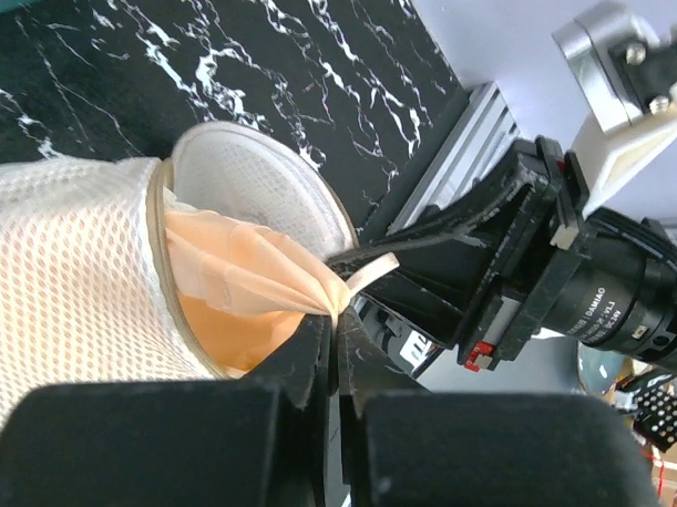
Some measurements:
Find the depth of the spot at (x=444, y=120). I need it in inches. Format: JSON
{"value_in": 21.0}
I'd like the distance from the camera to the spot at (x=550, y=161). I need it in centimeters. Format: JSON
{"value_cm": 18.3}
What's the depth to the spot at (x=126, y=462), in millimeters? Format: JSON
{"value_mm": 31}
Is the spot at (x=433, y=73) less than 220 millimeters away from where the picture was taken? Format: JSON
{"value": false}
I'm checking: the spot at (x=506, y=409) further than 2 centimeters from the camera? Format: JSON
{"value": true}
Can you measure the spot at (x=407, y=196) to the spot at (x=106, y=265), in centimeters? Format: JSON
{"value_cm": 37.4}
